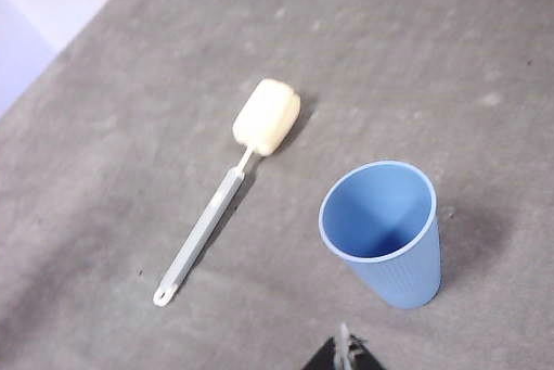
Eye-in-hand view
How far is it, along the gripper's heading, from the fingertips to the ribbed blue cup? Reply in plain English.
The ribbed blue cup is 26.8 cm ahead.
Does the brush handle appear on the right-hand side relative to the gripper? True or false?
False.
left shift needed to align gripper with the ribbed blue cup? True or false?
False.
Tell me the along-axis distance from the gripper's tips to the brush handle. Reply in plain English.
Around 37.0 cm forward.
